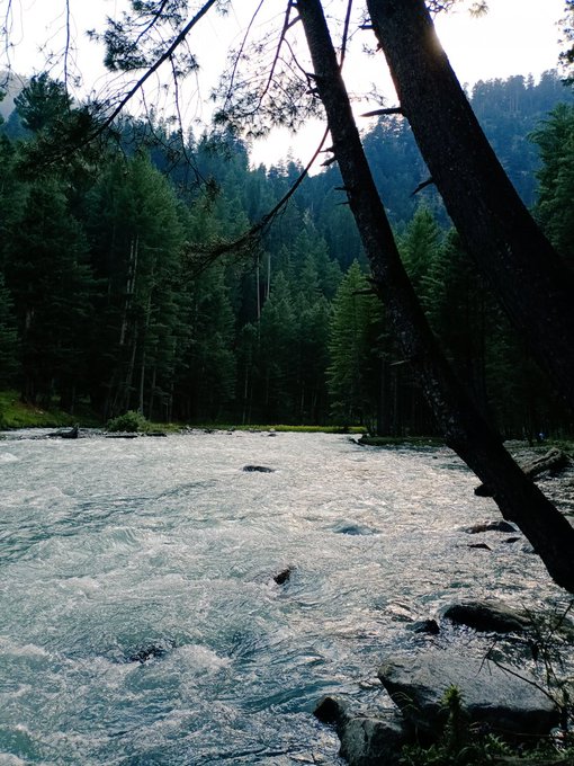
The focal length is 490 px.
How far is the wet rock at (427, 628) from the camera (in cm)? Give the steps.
Edge pixels: (410, 627), (439, 627)
True size ≈ 26.0 cm
Apparent size = 439 − 410 = 29 px
Depth = focal length × true size / apparent size = 490 × 26.0 / 29 = 439.3 cm
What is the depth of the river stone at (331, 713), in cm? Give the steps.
Edge pixels: (316, 704), (348, 720)
True size ≈ 23.1 cm
Apparent size = √((348 − 316)² + (720 − 704)²) = 36 px
Depth = focal length × true size / apparent size = 490 × 23.1 / 36 = 314.4 cm
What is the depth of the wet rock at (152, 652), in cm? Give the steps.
Edge pixels: (129, 659), (176, 645)
True size ≈ 39.8 cm
Apparent size = √((176 − 129)² + (659 − 645)²) = 49 px
Depth = focal length × true size / apparent size = 490 × 39.8 / 49 = 398.0 cm
